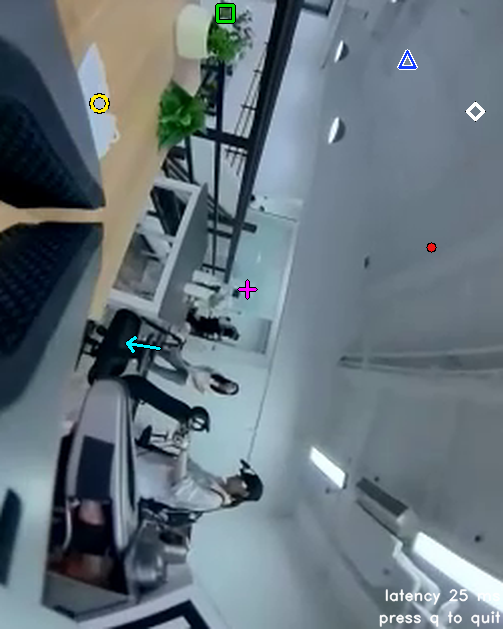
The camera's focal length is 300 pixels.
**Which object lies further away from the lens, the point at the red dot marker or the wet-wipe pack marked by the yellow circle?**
the point at the red dot marker

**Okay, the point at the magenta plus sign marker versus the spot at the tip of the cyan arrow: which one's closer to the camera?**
the spot at the tip of the cyan arrow

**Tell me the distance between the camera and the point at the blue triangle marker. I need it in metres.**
3.58 m

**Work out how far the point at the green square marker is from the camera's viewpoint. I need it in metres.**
0.43 m

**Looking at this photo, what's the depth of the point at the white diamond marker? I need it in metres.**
2.54 m

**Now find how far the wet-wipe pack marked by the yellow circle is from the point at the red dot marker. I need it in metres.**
4.16 m

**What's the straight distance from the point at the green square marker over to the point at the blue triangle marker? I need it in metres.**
5.53 m

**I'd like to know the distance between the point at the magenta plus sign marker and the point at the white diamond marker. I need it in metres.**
4.64 m

